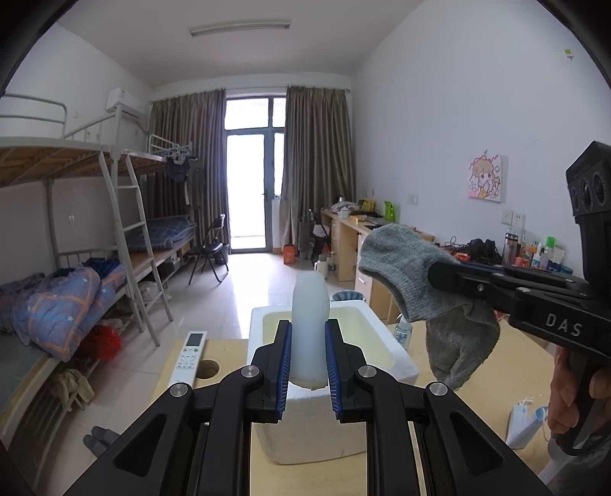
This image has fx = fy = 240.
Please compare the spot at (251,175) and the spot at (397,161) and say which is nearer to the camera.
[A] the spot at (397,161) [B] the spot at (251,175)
A
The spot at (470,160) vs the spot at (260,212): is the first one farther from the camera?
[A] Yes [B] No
B
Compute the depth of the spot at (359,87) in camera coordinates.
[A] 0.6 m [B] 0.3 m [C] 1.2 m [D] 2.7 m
D
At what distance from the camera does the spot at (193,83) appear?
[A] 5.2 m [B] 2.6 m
B
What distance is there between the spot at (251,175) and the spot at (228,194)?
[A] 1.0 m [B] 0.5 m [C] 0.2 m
B
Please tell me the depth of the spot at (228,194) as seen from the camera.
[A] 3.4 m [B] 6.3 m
A
